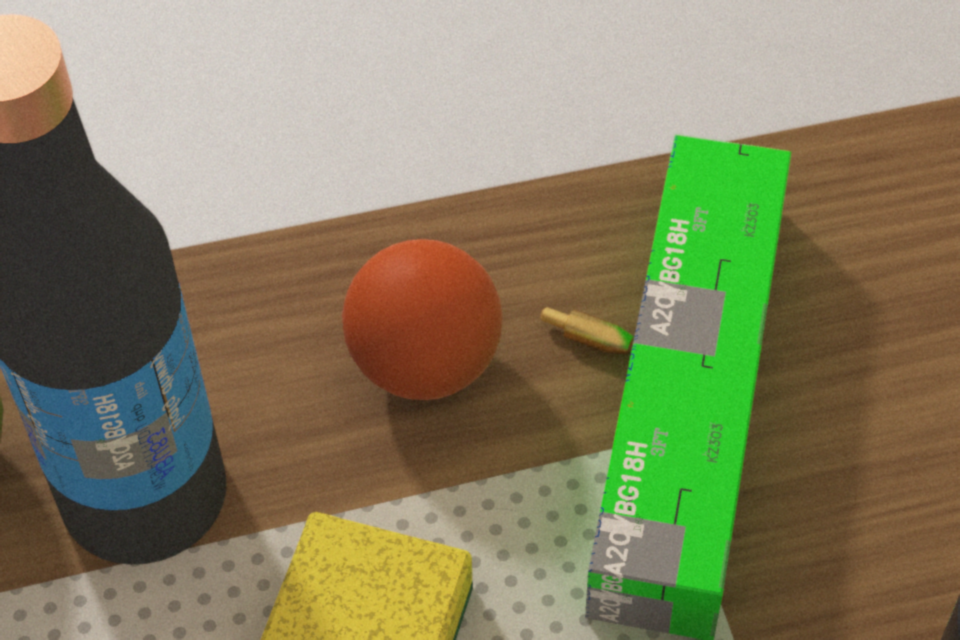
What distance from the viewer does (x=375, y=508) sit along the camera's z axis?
2.308 feet

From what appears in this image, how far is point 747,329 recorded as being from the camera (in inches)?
27.55

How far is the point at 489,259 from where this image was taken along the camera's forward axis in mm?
765

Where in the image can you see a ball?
[422, 319]

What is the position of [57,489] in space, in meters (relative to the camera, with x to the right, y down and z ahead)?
(-0.141, 0.057, 0.664)

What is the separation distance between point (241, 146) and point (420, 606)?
1.235m

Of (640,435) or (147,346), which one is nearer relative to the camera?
(147,346)

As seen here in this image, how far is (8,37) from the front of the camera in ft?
1.712

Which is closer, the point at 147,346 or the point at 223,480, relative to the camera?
the point at 147,346

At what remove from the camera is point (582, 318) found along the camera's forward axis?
28.95 inches

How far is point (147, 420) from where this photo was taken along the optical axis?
62.3 centimetres

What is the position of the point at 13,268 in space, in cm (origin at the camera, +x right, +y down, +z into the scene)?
(-13.3, -1.5, 56.4)

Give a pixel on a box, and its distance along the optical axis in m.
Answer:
[689, 392], 0.685 m

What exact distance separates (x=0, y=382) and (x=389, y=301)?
15.7 centimetres

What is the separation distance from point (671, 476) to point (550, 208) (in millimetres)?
152

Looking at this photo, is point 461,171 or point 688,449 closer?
point 688,449

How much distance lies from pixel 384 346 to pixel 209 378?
0.082 metres

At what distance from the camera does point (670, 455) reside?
0.672m

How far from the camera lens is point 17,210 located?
548 mm
